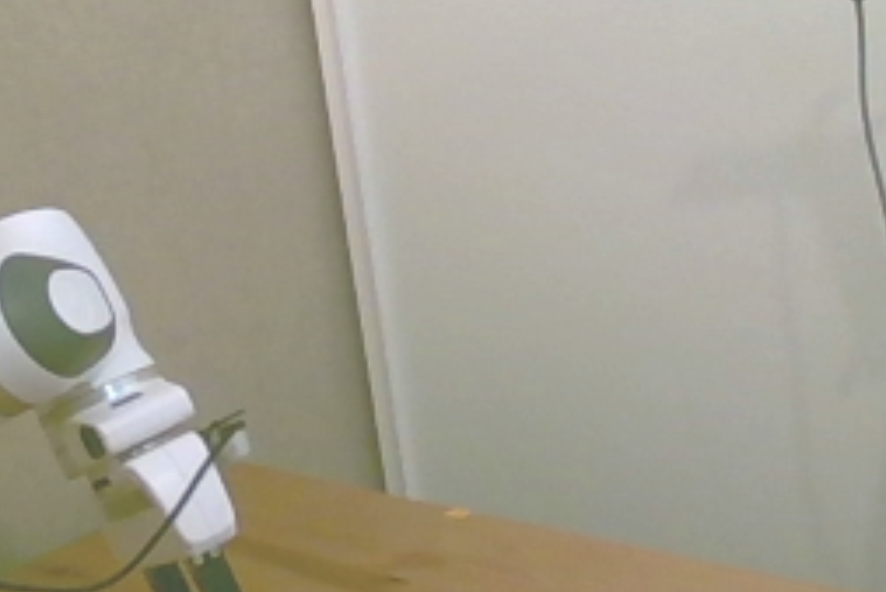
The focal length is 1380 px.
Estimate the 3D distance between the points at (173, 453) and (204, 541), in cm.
5.8
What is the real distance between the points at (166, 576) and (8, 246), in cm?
26.5
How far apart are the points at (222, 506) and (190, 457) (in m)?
0.037
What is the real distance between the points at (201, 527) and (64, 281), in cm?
17.4
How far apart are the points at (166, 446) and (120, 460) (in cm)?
3.2
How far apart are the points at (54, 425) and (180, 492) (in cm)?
11.7
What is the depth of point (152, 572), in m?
0.985
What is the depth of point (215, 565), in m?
0.895
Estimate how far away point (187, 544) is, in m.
0.859
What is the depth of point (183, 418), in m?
0.885
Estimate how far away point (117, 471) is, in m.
0.887
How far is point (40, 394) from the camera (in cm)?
84.2
